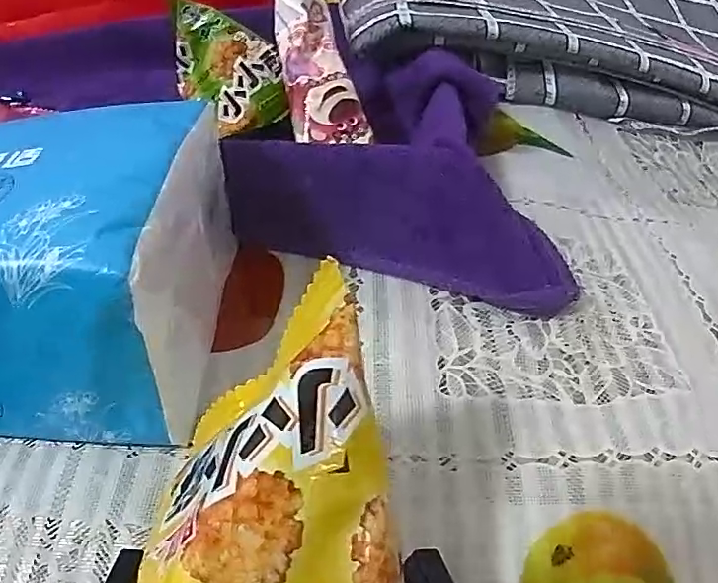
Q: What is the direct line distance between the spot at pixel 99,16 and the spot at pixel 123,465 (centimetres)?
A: 34.4 cm
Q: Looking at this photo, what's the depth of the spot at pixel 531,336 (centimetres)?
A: 17.8 cm
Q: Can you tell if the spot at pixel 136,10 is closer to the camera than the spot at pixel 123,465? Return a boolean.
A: false
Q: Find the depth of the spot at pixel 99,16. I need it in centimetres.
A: 36.1 cm
